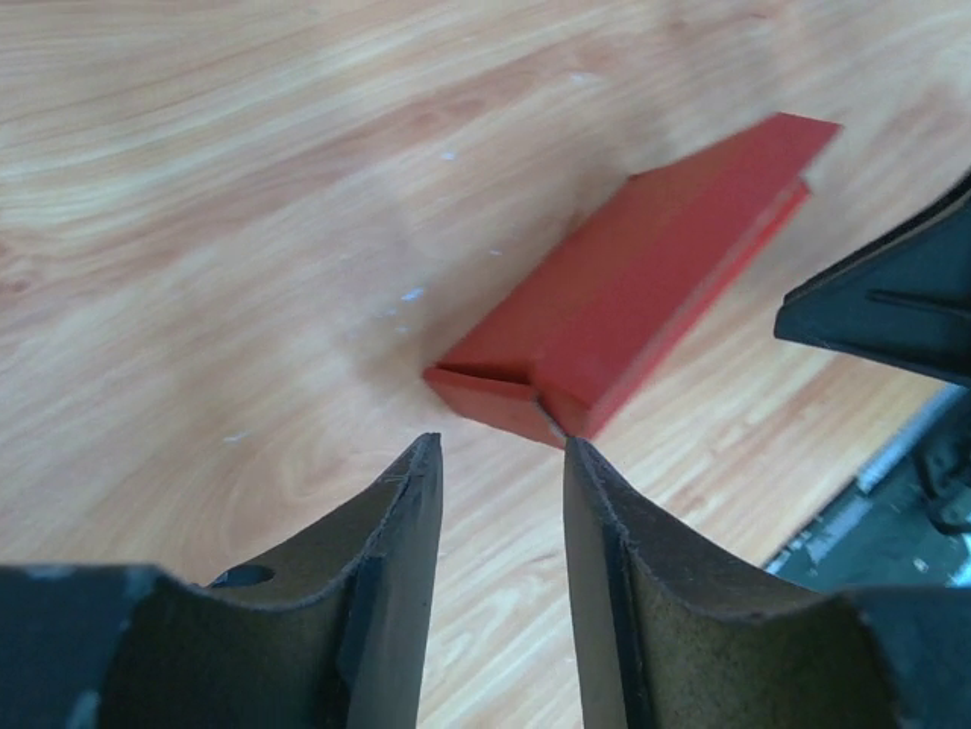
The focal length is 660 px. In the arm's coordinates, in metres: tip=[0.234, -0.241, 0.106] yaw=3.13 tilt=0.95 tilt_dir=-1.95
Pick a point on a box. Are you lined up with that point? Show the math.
Box: pixel (634, 280)
Going straight down, the gripper lands at: (378, 411)
Error right in the image ~ 0.053 m
Error up in the image ~ 0.044 m
Image right, in the arm's axes = (cos(yaw), sin(yaw)) = (cos(3.13), sin(3.13)) = (-1.000, 0.012)
Image up, in the arm's axes = (-sin(yaw), cos(yaw)) = (-0.012, -1.000)
Move = error right * image right + error up * image up = 0.053 * (-1.000, 0.012) + 0.044 * (-0.012, -1.000) = (-0.054, -0.043) m
Goal = tip + move = (0.234, -0.241) + (-0.054, -0.043) = (0.180, -0.284) m
Distance to move = sqrt((-0.054)**2 + (-0.043)**2) = 0.069 m
Lined up (within 0.02 m)? 0.069 >= 0.02, so no
